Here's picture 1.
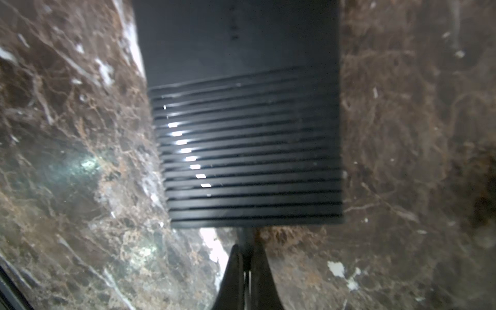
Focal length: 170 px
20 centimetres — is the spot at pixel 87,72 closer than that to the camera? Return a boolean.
true

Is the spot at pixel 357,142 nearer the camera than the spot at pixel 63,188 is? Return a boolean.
true

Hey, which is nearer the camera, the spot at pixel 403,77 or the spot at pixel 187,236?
the spot at pixel 403,77

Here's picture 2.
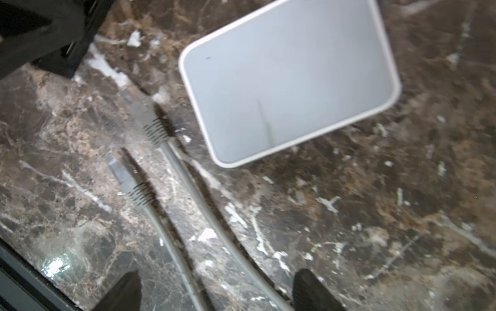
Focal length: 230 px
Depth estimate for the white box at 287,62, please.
12.8 centimetres

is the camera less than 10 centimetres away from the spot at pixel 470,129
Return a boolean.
false

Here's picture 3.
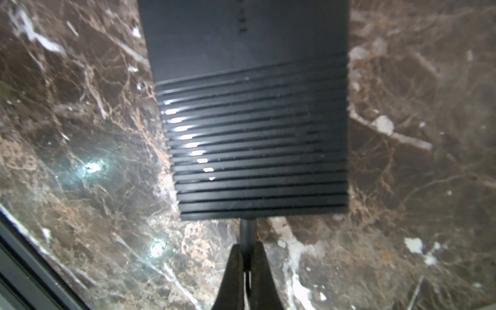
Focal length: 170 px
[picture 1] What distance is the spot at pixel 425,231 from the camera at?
8.4 centimetres

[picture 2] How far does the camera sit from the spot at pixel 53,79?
14.9 centimetres

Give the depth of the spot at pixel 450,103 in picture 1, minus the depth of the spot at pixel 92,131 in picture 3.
-2.5 centimetres

